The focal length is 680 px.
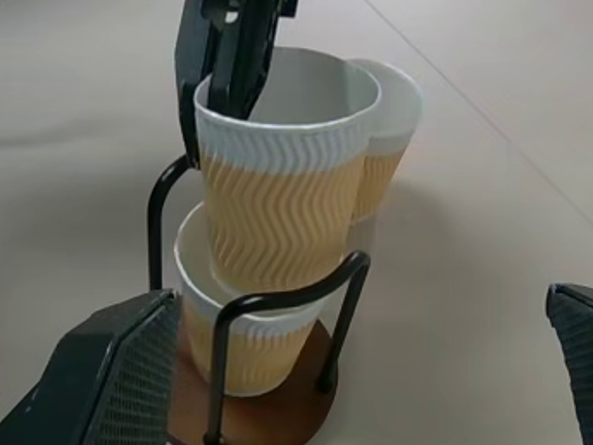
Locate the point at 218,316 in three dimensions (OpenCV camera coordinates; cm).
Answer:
(-3.0, 3.6, 26.0)

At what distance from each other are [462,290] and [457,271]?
0.051ft

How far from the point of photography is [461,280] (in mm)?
435

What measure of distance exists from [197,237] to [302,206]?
0.232ft

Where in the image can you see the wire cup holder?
(255, 404)

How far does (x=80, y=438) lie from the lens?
0.213ft

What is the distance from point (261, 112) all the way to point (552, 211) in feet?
0.906

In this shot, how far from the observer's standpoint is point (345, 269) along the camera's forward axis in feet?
0.892

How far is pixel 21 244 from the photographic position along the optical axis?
0.401 meters

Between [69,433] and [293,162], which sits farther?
[293,162]

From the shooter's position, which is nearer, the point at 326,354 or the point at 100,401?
the point at 100,401

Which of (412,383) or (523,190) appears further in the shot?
(523,190)

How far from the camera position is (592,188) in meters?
0.513

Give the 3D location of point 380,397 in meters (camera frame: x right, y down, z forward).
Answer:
(0.045, 0.095, 0.368)

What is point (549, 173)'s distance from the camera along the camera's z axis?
0.518m

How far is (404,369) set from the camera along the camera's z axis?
38.2 cm

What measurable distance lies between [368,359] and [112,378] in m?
0.320

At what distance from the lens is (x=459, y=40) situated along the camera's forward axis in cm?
62.2
